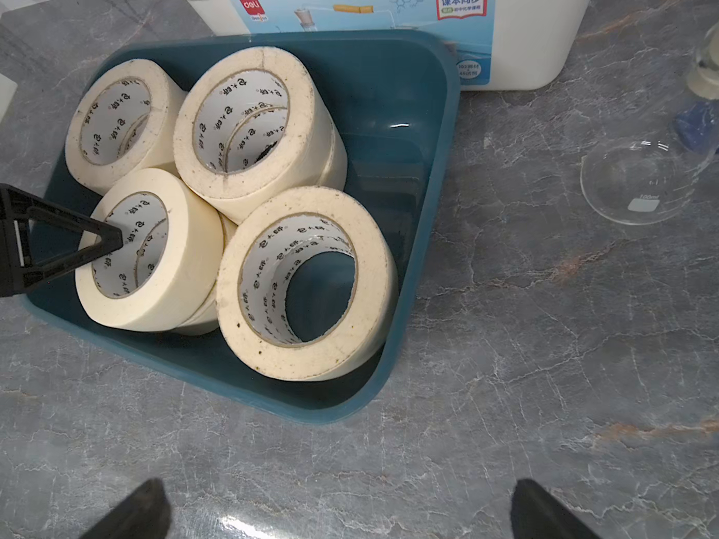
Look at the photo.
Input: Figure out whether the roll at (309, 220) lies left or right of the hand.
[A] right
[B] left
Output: [B] left
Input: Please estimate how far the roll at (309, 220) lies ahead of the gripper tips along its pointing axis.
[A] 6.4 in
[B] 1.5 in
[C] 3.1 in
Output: [A] 6.4 in
